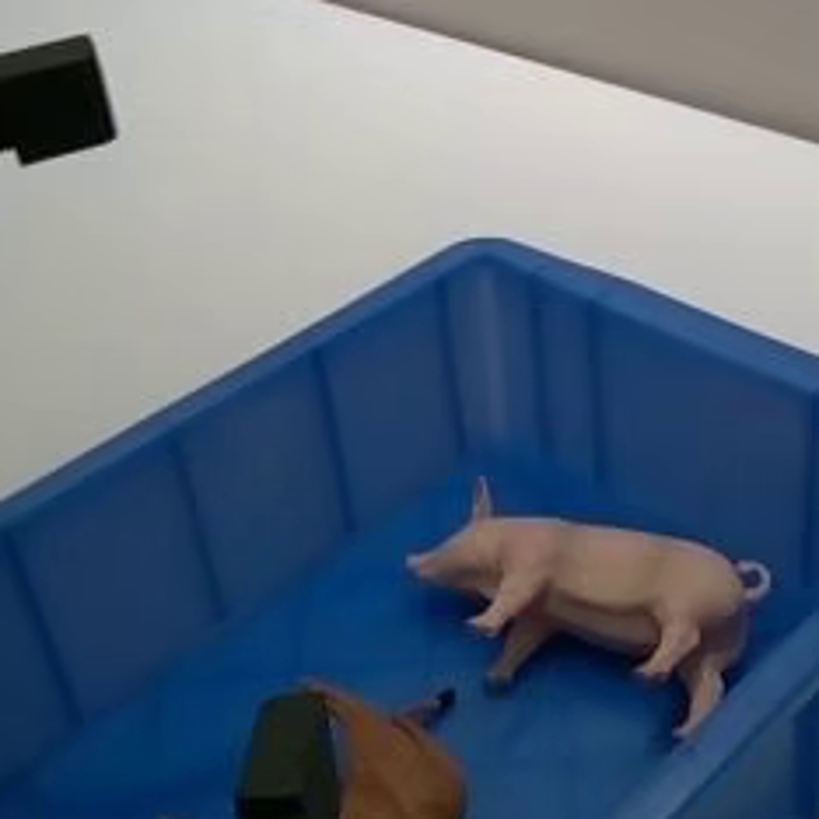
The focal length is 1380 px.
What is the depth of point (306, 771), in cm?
16.2
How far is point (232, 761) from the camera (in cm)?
34.5
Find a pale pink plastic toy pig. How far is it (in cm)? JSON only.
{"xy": [663, 600], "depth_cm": 34.5}
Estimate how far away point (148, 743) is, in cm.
34.9
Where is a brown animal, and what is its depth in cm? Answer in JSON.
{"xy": [404, 792], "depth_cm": 29.6}
